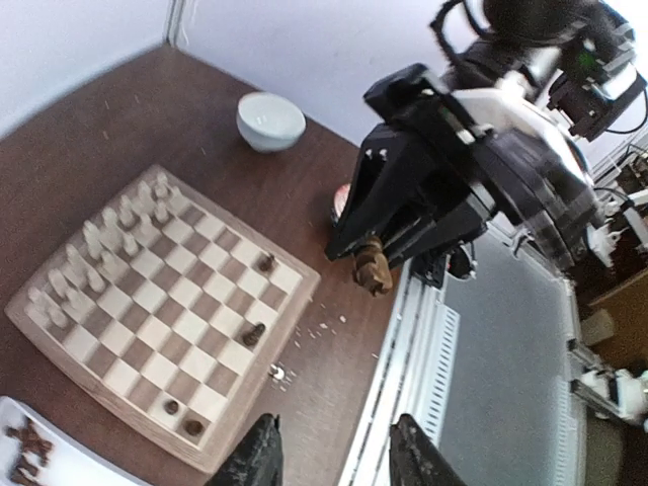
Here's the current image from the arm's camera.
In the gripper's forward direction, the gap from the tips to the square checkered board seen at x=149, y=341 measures 19 cm.
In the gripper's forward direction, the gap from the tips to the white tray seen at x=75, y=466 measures 5 cm.
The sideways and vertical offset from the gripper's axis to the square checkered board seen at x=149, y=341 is 20 cm left and 13 cm down.
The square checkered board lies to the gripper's left.
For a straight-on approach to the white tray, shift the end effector 26 cm left and 20 cm down.
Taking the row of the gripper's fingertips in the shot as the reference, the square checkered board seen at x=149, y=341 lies above it.
